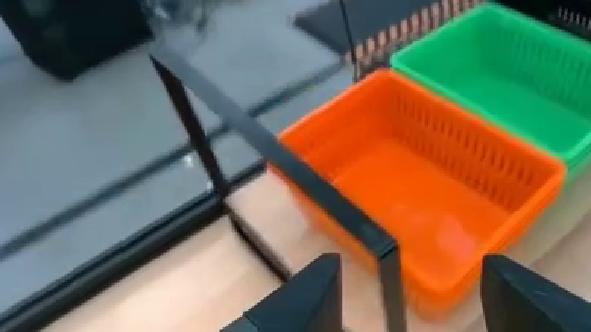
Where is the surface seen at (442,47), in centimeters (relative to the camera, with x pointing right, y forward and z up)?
(11.9, 39.0, 9.6)

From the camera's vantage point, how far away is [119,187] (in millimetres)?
1871

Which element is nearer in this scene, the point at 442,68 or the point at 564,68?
the point at 564,68

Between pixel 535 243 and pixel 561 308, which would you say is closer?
pixel 561 308

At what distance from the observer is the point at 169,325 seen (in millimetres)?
385

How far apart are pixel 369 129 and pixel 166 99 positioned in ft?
6.399

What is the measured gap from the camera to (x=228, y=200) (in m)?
0.397

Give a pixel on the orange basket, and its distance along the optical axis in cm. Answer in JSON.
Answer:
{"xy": [427, 193], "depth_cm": 35.2}

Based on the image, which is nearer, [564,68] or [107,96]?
[564,68]

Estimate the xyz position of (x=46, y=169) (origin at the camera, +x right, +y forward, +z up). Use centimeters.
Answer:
(-93.4, 202.5, -1.7)

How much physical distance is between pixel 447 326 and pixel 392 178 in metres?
0.122

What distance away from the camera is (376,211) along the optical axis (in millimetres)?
352

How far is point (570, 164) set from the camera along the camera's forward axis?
27.6 centimetres

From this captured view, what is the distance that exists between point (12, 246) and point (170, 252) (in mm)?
1571

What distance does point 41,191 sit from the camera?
1934 millimetres

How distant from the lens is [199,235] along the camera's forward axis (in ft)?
1.446

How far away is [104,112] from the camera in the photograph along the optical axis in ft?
7.303

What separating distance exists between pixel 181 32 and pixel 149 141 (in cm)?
81.9
